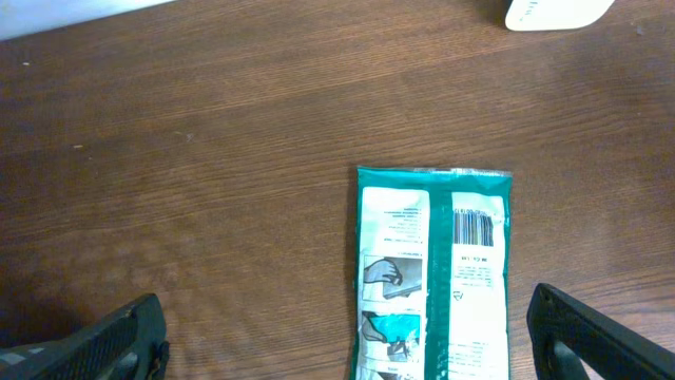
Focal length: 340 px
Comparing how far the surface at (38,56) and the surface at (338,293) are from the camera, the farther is the surface at (38,56).
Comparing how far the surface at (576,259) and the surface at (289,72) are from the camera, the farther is the surface at (289,72).
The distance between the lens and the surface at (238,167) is 35.2 cm.
